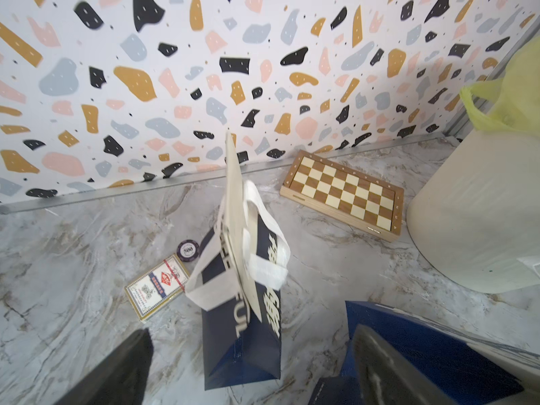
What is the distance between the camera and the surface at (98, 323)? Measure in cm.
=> Estimated at 30.8 cm.
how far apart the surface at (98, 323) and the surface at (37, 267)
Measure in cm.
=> It comes to 14.5 cm.
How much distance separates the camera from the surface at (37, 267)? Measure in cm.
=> Estimated at 33.6 cm.
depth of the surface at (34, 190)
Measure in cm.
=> 38.8 cm.
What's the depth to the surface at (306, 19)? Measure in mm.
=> Estimated at 367 mm.
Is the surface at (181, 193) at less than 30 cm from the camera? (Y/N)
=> N
